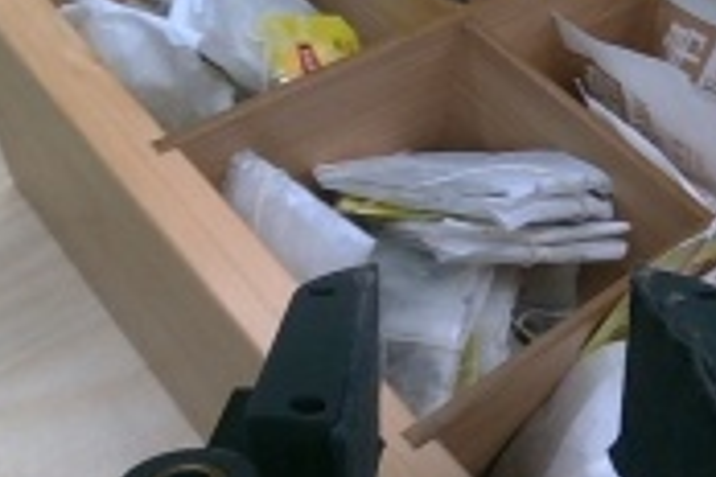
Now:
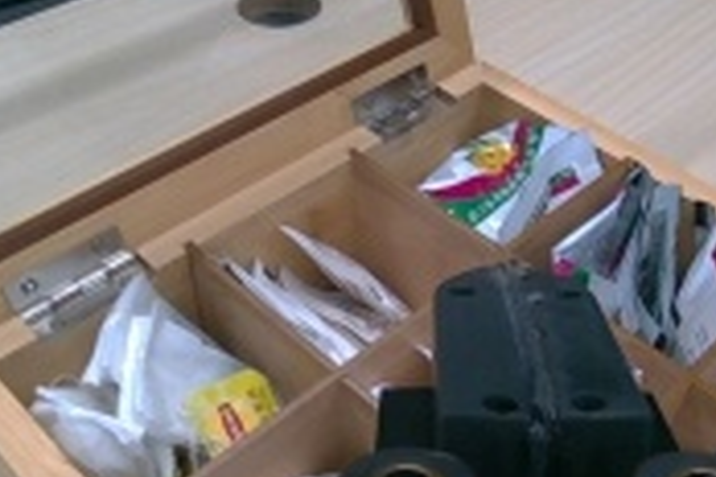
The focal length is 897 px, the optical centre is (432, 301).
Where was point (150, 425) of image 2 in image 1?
[209, 36]
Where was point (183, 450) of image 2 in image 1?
[248, 86]
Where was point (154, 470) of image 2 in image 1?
[209, 101]
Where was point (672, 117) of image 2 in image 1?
out of view
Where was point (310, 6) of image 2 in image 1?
out of view
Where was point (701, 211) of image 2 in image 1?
out of view
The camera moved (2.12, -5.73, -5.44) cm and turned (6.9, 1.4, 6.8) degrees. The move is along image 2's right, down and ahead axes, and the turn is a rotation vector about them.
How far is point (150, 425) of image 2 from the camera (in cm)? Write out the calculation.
In image 1: (209, 36)
Lens distortion: small
Corrected for the turn = (209, 36) rotated by (-6.9, -1.4, -6.8) degrees = (169, 177)
Shift in y = 177 - 425 = -248 px
Pixels from centre = 177 - 301 = -124 px
Depth = (focal length · move down - pixels from centre · move ahead) / shift = (897 · (-5.73) - (-124) · (-5.44)) / (-248) = (-5139.81 - 674.56) / (-248) = -5814.37 / (-248) = 23.4 cm
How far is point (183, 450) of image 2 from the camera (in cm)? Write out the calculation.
In image 1: (248, 86)
Lens distortion: small
Corrected for the turn = (248, 86) rotated by (-6.9, -1.4, -6.8) degrees = (211, 220)
Shift in y = 220 - 450 = -230 px
Pixels from centre = 220 - 301 = -81 px
Depth = (focal length · move down - pixels from centre · move ahead) / shift = (897 · (-5.73) - (-81) · (-5.44)) / (-230) = (-5139.81 - 440.64) / (-230) = -5580.45 / (-230) = 24.3 cm
